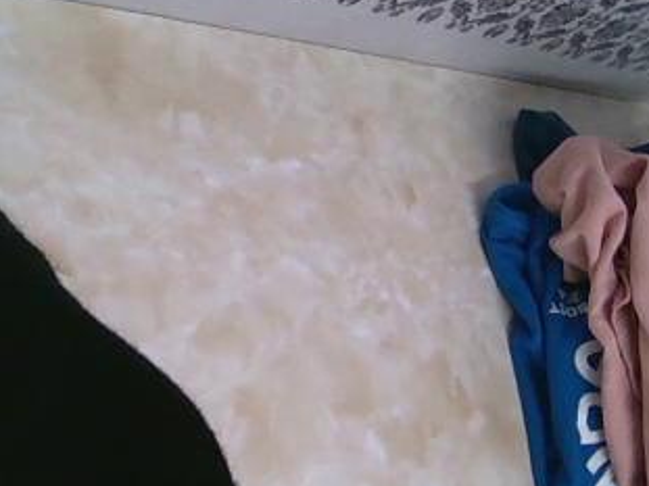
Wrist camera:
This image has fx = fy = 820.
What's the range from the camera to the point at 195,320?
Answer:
13.5 inches
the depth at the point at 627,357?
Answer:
18.2 inches
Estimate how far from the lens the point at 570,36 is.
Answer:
21.2 inches
